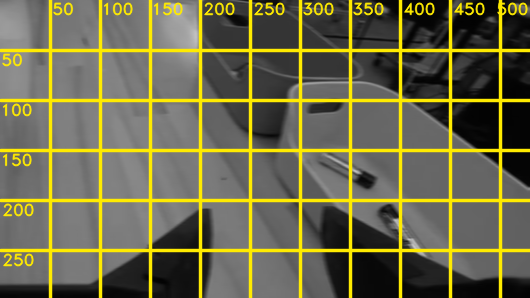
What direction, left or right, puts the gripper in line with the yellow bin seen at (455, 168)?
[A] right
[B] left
A
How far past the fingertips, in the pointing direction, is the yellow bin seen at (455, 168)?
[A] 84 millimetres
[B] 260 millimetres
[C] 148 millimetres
A
